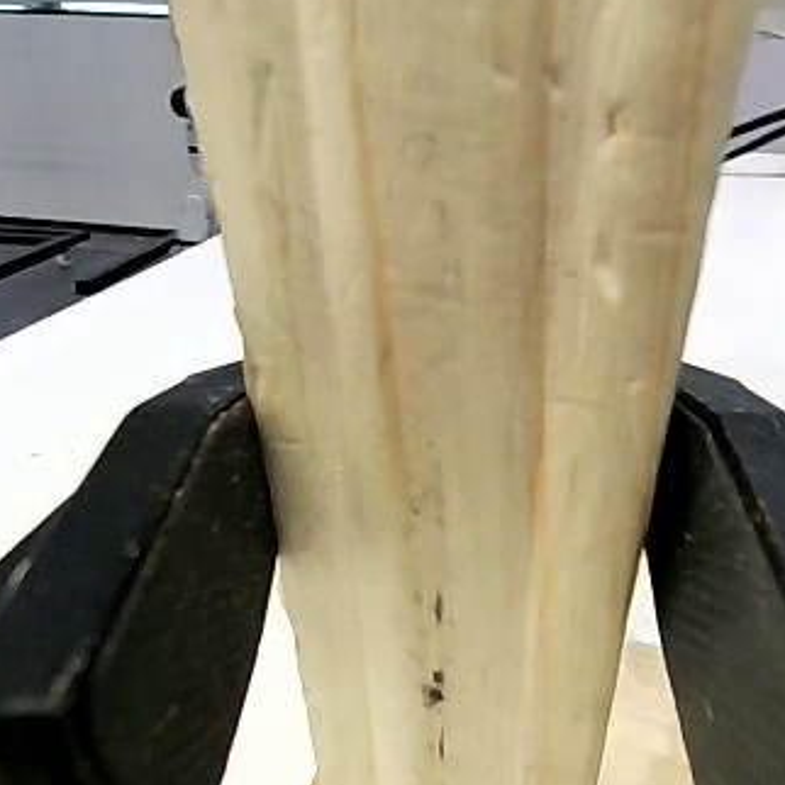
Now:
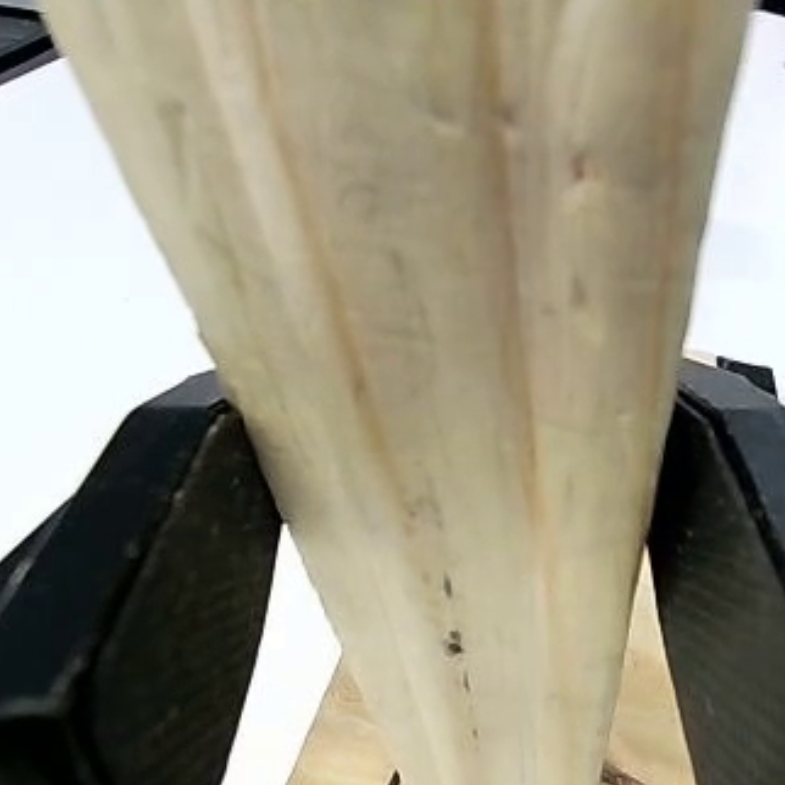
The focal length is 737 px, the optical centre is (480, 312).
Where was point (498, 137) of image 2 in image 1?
moved
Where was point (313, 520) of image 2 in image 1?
on the gripper
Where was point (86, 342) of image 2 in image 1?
hidden
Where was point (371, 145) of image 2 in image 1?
moved
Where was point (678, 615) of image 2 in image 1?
on the gripper
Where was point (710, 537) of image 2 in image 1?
on the gripper
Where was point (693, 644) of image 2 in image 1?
on the gripper
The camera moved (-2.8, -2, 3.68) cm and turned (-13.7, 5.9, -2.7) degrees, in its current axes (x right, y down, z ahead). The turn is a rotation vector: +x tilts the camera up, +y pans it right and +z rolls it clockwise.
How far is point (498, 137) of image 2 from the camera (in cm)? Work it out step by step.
In image 1: it moved, so can't triangulate
Depth ~ 5.0 cm
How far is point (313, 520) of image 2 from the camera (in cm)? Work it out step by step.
In image 1: it moves with the camera, so can't triangulate
Depth ~ 7.8 cm
